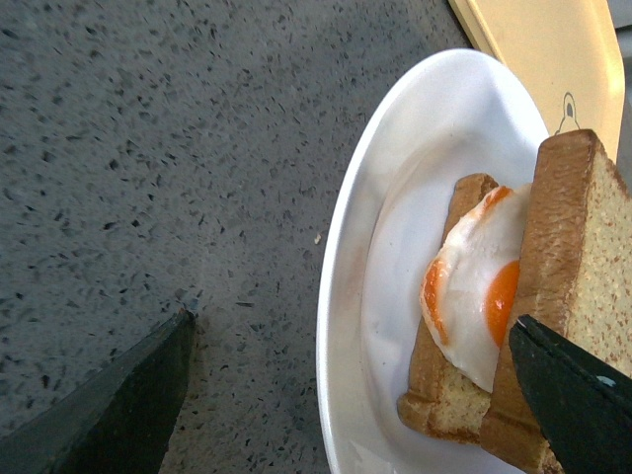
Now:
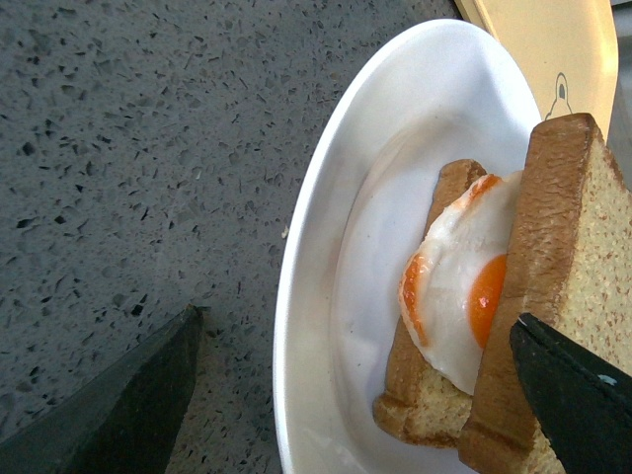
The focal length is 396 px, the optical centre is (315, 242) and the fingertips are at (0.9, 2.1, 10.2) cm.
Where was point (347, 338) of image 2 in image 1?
[373, 338]
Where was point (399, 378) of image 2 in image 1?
[421, 377]
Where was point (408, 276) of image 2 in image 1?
[428, 280]
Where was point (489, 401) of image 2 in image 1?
[507, 391]
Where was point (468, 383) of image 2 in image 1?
[487, 381]
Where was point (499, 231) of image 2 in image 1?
[512, 239]
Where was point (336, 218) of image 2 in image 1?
[363, 228]
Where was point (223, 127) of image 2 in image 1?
[265, 146]
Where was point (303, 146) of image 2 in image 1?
[332, 162]
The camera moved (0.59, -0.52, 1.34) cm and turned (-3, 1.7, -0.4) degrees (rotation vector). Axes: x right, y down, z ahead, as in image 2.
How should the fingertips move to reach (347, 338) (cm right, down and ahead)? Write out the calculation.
Match in image 1: (373, 338)
Lens distortion: small
With the camera's turn undone = (373, 338) rotated by (3, -1.7, 0.4) degrees = (360, 316)
Disparity in y = 316 - 338 = -22 px
Pixels from centre = 316 - 242 = 74 px
Depth = (focal length * move down - pixels from centre * move ahead) / disparity = (396 * (-0.52) - 74 * 1.34) / (-22) = (-205.92 - 99.16) / (-22) = -305.08 / (-22) = 13.9 cm
Right of the camera = (x - centre x) * depth / focal length = (347 - 315) * 13.9 / 396 = 1.1 cm
Down from the camera = (y - centre y) * depth / focal length = (338 - 242) * 13.9 / 396 = 3.4 cm
From the fingertips = (right, down, depth) - fingertips = (1.1, 3.4, 13.9) - (0.9, 2.1, 10.2) = (0.2, 1.3, 3.7) cm
Between the fingers? no
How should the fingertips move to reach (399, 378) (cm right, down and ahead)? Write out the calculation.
Match in image 1: (421, 377)
Lens distortion: small
With the camera's turn undone = (421, 377) rotated by (3, -1.7, 0.4) degrees = (406, 354)
Disparity in y = 354 - 378 = -24 px
Pixels from centre = 354 - 242 = 112 px
Depth = (focal length * move down - pixels from centre * move ahead) / disparity = (396 * (-0.52) - 112 * 1.34) / (-24) = (-205.92 - 150.08) / (-24) = -356 / (-24) = 14.8 cm
Right of the camera = (x - centre x) * depth / focal length = (399 - 315) * 14.8 / 396 = 3.1 cm
Down from the camera = (y - centre y) * depth / focal length = (378 - 242) * 14.8 / 396 = 5.1 cm
From the fingertips = (right, down, depth) - fingertips = (3.1, 5.1, 14.8) - (0.9, 2.1, 10.2) = (2.2, 3.0, 4.6) cm
Between the fingers? no
